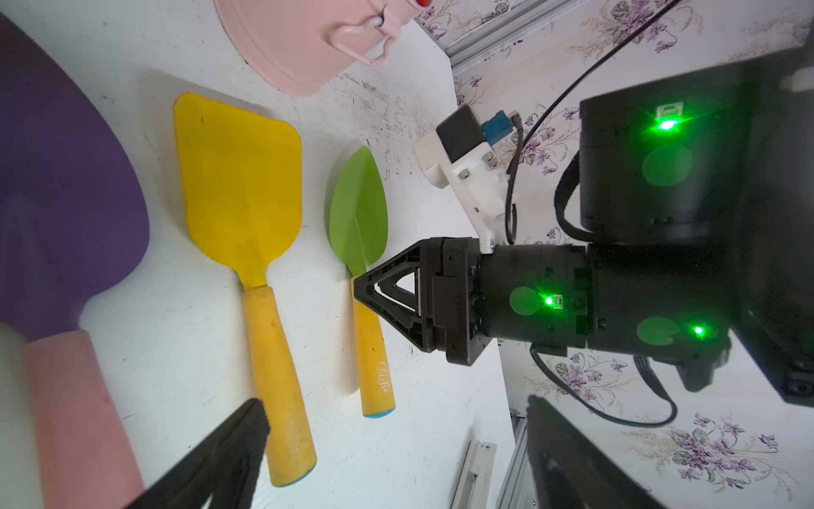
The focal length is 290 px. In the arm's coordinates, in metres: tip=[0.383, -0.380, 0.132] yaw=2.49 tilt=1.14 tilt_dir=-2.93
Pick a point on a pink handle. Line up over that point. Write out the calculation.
Pink handle: at (383, 23)
Going straight down, the gripper lands at: (227, 383)
Gap right in the image: about 0.008 m
Gap up in the image: about 0.189 m
Image right, in the arm's axes = (cos(yaw), sin(yaw)) = (cos(2.49), sin(2.49)) = (-0.795, 0.606)
Image up, in the arm's axes = (-sin(yaw), cos(yaw)) = (-0.606, -0.795)
Move = gap right * image right + gap up * image up = 0.008 * (-0.795, 0.606) + 0.189 * (-0.606, -0.795) = (-0.121, -0.145) m
New position = tip + move = (0.383, -0.380) + (-0.121, -0.145) = (0.262, -0.525) m
Distance to move = sqrt((-0.121)^2 + (-0.145)^2) = 0.189 m
Lined up already (within 0.02 m)? 0.189 >= 0.02, so no
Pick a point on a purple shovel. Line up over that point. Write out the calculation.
Purple shovel: at (74, 232)
Going straight down, the gripper lands at: (227, 383)
Gap right in the image: about -0.074 m
Gap up in the image: about 0.063 m
Image right, in the arm's axes = (cos(yaw), sin(yaw)) = (cos(2.49), sin(2.49)) = (-0.795, 0.606)
Image up, in the arm's axes = (-sin(yaw), cos(yaw)) = (-0.606, -0.795)
Move = gap right * image right + gap up * image up = -0.074 * (-0.795, 0.606) + 0.063 * (-0.606, -0.795) = (0.021, -0.095) m
New position = tip + move = (0.383, -0.380) + (0.021, -0.095) = (0.404, -0.475) m
Distance to move = sqrt(0.021^2 + (-0.095)^2) = 0.097 m
Lined up already (within 0.02 m)? 0.097 >= 0.02, so no
